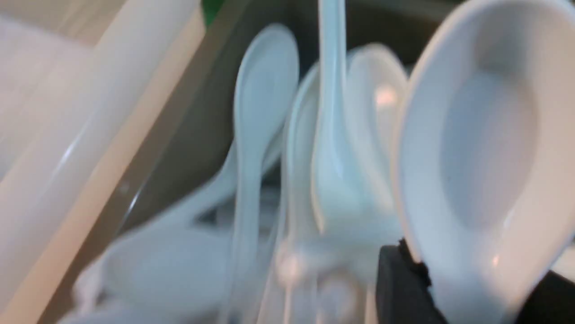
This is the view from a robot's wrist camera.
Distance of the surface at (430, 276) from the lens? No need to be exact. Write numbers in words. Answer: Ten centimetres
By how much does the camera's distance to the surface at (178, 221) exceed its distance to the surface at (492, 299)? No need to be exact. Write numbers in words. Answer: Eight centimetres
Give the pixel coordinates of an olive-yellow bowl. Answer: Not visible
